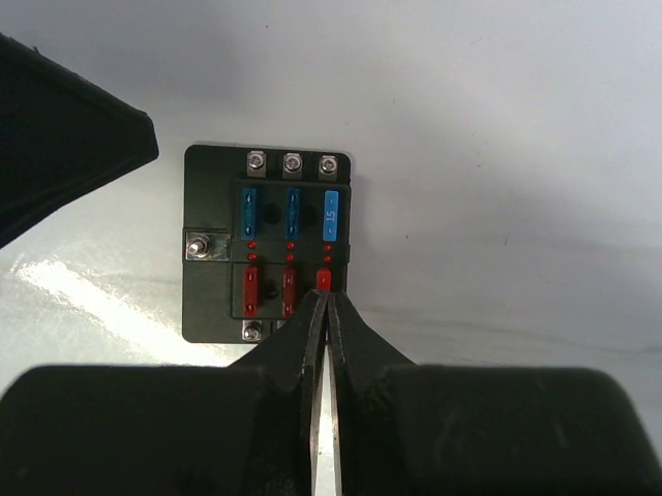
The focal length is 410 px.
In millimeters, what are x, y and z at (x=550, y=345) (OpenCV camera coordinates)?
(107, 47, 200)

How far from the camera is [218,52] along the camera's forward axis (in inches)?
6.77

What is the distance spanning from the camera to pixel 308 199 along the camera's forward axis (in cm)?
16.2

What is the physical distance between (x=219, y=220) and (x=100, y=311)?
0.066m

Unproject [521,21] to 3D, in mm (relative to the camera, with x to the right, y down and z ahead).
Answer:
(86, -105, 184)

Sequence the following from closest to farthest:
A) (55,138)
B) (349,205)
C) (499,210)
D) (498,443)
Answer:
1. (498,443)
2. (55,138)
3. (349,205)
4. (499,210)

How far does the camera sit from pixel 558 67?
187 mm

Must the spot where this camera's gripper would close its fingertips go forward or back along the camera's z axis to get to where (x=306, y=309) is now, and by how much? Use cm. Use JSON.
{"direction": "back", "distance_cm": 3.0}

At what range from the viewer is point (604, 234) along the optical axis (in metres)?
0.197

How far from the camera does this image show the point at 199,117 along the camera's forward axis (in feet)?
0.570

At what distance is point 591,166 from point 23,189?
221 millimetres

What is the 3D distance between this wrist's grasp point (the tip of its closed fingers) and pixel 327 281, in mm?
18

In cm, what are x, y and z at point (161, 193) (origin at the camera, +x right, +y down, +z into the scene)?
(-7.4, -2.5, 17.5)

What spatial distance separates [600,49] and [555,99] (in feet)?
0.104

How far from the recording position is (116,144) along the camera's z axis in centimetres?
10.3

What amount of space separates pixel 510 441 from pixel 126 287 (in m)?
0.180

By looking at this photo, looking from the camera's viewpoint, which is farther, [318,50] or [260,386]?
[318,50]

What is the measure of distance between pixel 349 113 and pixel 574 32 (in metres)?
0.113

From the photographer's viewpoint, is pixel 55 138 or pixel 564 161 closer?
pixel 55 138

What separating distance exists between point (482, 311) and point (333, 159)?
0.101m

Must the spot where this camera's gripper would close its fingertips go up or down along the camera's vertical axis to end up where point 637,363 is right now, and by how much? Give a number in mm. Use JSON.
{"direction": "down", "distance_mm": 40}

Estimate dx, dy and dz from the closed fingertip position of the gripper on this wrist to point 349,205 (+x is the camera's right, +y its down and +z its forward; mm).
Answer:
(12, -37, 20)

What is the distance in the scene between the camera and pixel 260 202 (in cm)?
15.9

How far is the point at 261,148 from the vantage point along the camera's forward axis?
17.7 cm

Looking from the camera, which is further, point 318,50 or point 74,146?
point 318,50

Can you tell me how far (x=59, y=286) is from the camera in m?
0.174

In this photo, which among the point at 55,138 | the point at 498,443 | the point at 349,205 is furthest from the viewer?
the point at 349,205
